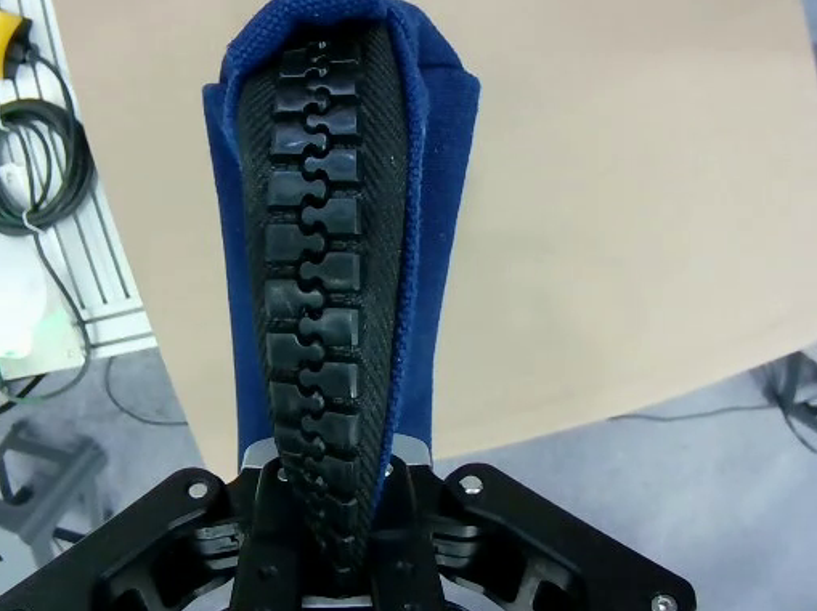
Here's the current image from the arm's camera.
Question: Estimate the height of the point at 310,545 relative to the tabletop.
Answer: 13.5 inches

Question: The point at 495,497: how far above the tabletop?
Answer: 12.9 inches

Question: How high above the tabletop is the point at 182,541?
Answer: 13.3 inches

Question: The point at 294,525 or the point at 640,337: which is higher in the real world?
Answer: the point at 294,525

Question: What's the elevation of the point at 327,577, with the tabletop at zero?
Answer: 13.5 inches

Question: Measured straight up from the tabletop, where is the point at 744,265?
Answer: 0.0 inches

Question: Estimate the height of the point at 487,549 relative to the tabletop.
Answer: 13.0 inches

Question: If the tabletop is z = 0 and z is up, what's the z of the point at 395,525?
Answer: 13.3 inches

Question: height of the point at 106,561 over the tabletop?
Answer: 13.8 inches

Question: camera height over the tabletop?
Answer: 16.2 inches

